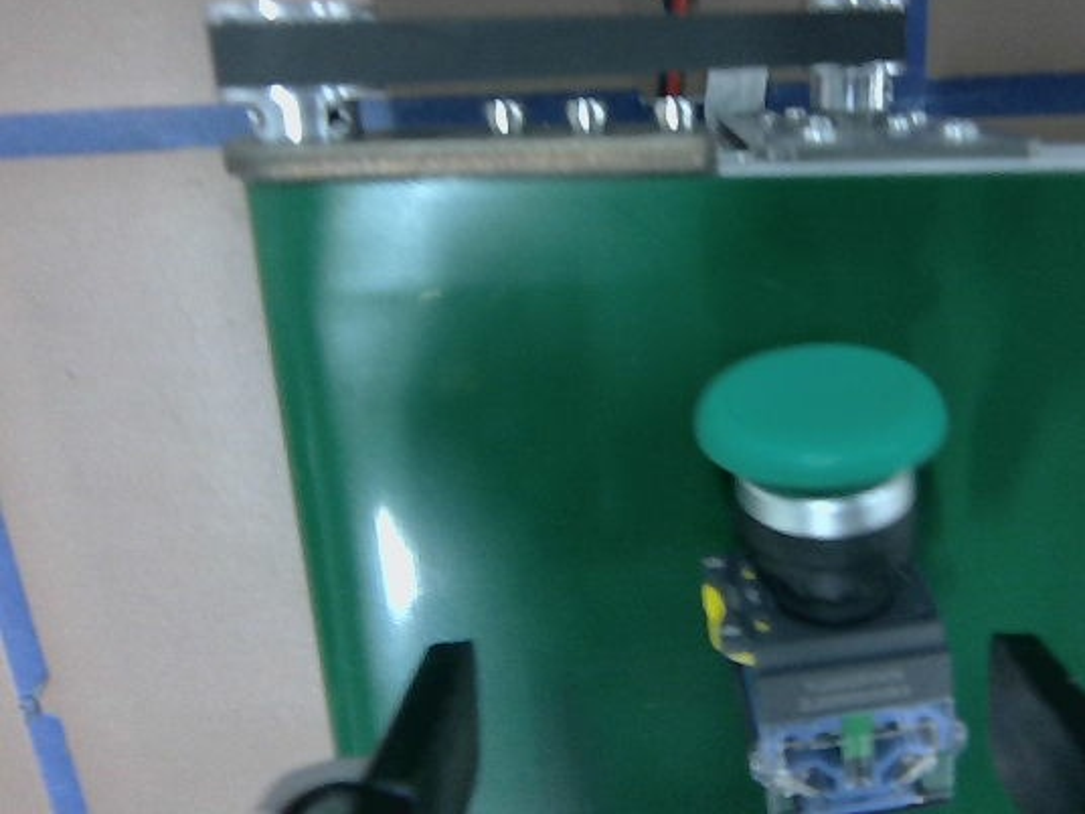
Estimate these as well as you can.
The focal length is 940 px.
So how long's the green button at [806, 420]? -> approximately 4.2 cm
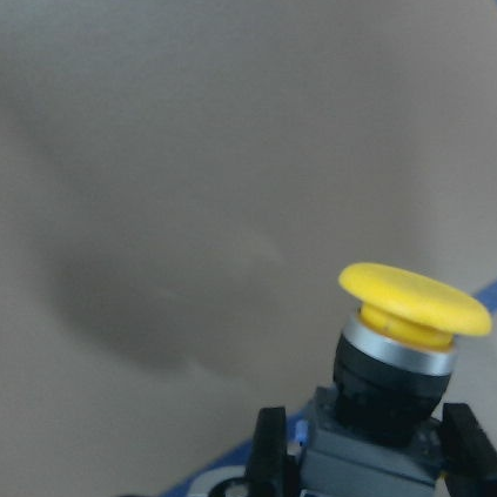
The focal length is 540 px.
So how long's the yellow button at [417, 310]? -> approximately 3.5 cm
